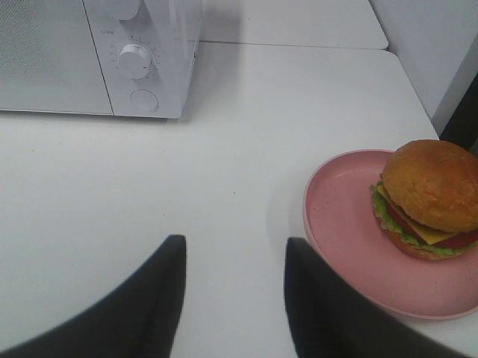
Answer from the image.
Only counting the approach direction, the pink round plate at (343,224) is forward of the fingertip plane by 10.1 inches.
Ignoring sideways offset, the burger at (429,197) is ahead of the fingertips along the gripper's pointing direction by 7.5 inches.
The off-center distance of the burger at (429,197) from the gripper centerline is 6.6 inches to the right.
